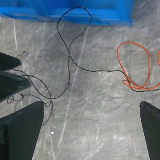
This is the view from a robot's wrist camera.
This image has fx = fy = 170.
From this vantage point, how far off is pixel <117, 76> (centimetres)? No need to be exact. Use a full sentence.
Pixel <117, 76> lies at roughly 30 cm from the camera.
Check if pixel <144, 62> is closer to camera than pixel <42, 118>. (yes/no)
No.
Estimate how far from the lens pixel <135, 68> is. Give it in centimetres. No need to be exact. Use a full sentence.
The camera is separated from pixel <135, 68> by 28 cm.
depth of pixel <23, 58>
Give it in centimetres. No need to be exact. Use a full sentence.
In this image, the depth of pixel <23, 58> is roughly 41 cm.
